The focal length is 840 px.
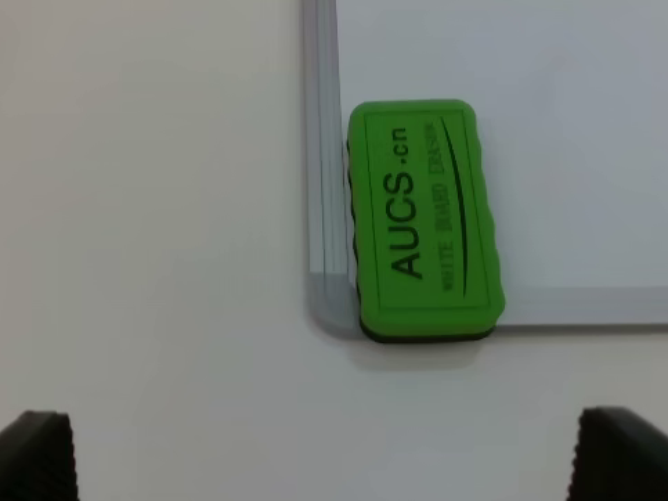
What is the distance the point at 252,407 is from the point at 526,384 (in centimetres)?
11.7

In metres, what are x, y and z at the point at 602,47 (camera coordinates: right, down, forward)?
(0.137, -0.104, 0.437)

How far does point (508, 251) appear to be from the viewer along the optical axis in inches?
15.30

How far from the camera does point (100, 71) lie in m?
0.42

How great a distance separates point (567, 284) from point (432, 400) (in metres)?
0.08

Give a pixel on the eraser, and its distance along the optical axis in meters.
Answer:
(425, 220), 0.362 meters

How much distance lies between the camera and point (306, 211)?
39.2 centimetres

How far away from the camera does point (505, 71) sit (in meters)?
0.43

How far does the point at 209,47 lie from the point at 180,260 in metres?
0.12

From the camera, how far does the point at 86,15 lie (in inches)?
16.91

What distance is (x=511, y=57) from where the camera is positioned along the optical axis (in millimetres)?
432

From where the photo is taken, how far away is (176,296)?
1.223 ft

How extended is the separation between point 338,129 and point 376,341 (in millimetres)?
110

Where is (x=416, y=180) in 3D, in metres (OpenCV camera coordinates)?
(0.037, -0.031, 0.371)

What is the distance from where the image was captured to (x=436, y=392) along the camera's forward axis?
361 millimetres
